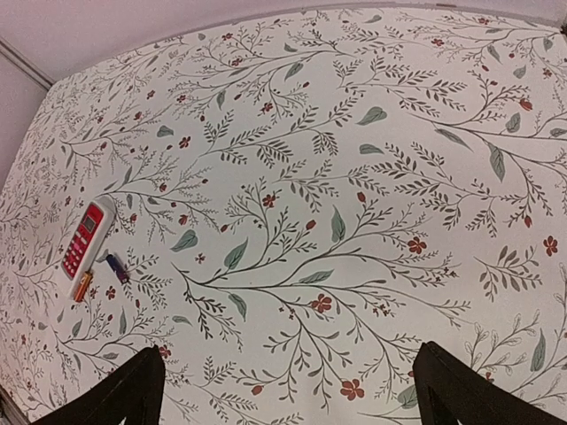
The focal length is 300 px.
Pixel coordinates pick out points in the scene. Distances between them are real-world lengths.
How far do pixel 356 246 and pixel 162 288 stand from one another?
195mm

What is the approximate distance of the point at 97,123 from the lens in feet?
1.43

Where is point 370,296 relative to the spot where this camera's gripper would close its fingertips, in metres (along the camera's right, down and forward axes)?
(0.067, 0.015, 0.134)

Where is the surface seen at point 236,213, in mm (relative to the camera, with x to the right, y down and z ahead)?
(-46, 3, 288)

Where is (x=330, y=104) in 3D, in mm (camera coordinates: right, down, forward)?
(47, -112, 301)

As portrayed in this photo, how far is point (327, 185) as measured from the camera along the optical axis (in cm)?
27.0

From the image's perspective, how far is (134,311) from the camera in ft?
0.94

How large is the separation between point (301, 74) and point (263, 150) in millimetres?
107

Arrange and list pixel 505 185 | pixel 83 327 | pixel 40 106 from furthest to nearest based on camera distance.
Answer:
1. pixel 40 106
2. pixel 83 327
3. pixel 505 185

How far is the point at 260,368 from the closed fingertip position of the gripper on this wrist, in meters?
0.16

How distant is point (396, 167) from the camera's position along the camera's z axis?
25.6 centimetres

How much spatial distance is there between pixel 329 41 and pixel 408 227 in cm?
25.2

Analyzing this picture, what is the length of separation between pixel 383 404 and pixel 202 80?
423mm

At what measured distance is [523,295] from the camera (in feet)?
0.61

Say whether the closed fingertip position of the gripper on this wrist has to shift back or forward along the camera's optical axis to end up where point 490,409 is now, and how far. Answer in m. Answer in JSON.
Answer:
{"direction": "back", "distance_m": 0.043}

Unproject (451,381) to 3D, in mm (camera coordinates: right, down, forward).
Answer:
(48, 49, 68)

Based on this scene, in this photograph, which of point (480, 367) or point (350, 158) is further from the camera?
point (350, 158)

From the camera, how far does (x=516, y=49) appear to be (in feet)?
0.84

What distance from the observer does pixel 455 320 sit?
0.20 m

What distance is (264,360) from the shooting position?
0.764 feet

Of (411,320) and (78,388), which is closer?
(411,320)

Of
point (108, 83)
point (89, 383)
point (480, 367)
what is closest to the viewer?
point (480, 367)

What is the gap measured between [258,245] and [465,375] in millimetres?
219

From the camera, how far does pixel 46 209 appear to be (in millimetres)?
410

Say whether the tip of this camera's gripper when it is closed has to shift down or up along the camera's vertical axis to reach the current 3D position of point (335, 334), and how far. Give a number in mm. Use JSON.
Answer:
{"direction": "down", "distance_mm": 45}

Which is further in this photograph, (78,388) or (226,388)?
(78,388)

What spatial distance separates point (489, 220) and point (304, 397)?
8.34 inches
